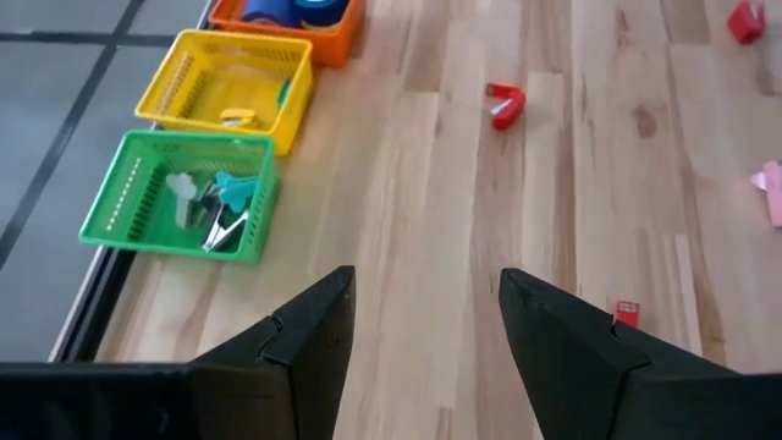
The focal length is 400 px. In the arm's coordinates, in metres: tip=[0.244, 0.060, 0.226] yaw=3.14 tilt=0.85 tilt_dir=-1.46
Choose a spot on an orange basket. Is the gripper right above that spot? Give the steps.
Orange basket: at (332, 43)
Going straight down, the gripper lands at: (446, 385)
Gap right in the image ≈ -0.094 m
Gap up in the image ≈ 0.321 m
Image right, in the arm's axes = (cos(yaw), sin(yaw)) = (cos(3.14), sin(3.14)) = (-1.000, 0.002)
Image up, in the arm's axes = (-sin(yaw), cos(yaw)) = (-0.002, -1.000)
Move = gap right × image right + gap up × image up = -0.094 × (-1.000, 0.002) + 0.321 × (-0.002, -1.000) = (0.093, -0.321) m
New position = tip + move = (0.244, 0.060) + (0.093, -0.321) = (0.337, -0.261) m
Length of the move = √(0.093² + (-0.321)²) = 0.334 m
Lined up (within 0.02 m)? 0.334 ≥ 0.02, so no
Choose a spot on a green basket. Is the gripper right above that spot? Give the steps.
Green basket: at (128, 224)
Going straight down, the gripper lands at: (446, 385)
Gap right in the image ≈ -0.289 m
Gap up in the image ≈ 0.142 m
Image right, in the arm's axes = (cos(yaw), sin(yaw)) = (cos(3.14), sin(3.14)) = (-1.000, 0.002)
Image up, in the arm's axes = (-sin(yaw), cos(yaw)) = (-0.002, -1.000)
Move = gap right × image right + gap up × image up = -0.289 × (-1.000, 0.002) + 0.142 × (-0.002, -1.000) = (0.289, -0.143) m
New position = tip + move = (0.244, 0.060) + (0.289, -0.143) = (0.533, -0.083) m
Length of the move = √(0.289² + (-0.143)²) = 0.322 m
Lined up (within 0.02 m)? 0.322 ≥ 0.02, so no
